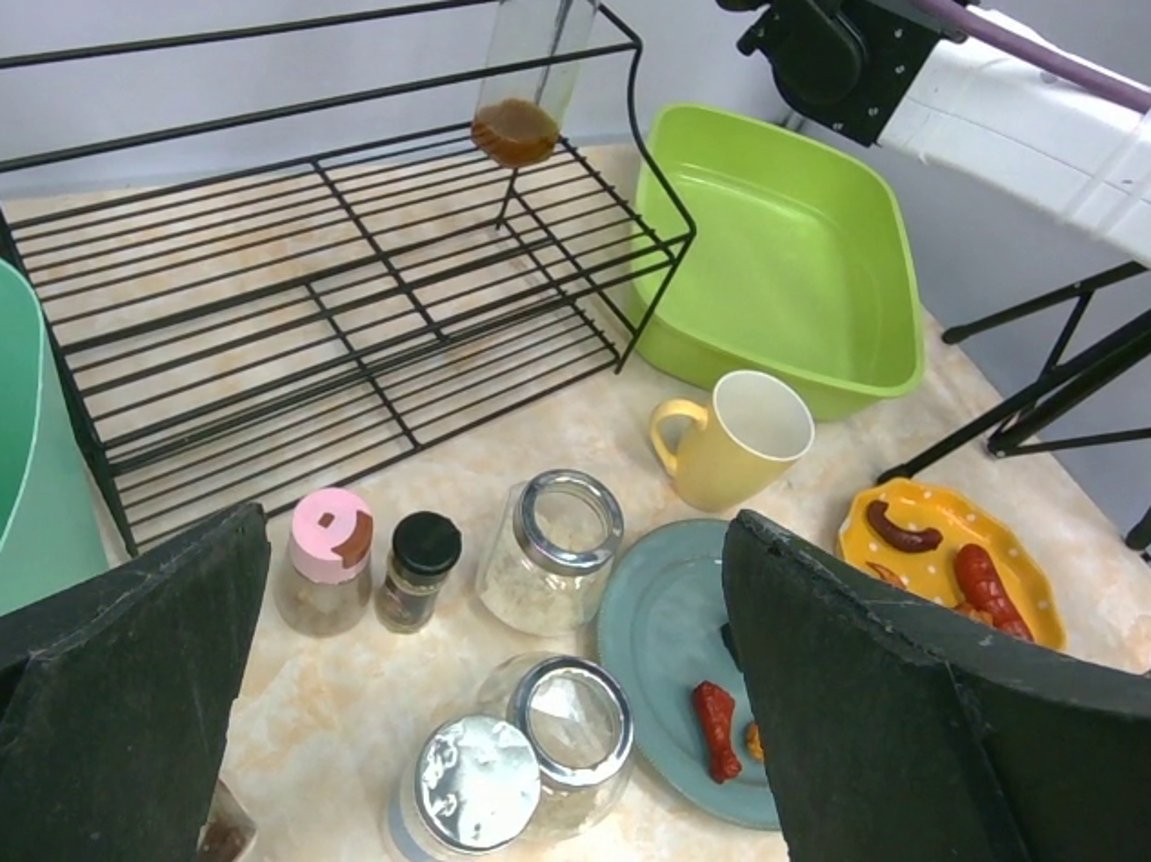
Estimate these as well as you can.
Camera distance of the small jar at 551,553, in centimetres?
Answer:
47.0 centimeters.
What's the depth to the shiny-lidded cylindrical jar at 551,691, in centimetres?
Answer:
42.6 centimeters.
gripper aperture needed for the small jar at 551,553, in centimetres?
Answer:
7.2 centimeters.
length the small jar at 551,553 please
(in centimetres)
Answer:
11.3 centimeters.
I want to know how far the small jar at 551,553 is from the shiny-lidded cylindrical jar at 551,691. (in centimetres)
Answer:
8.1 centimeters.
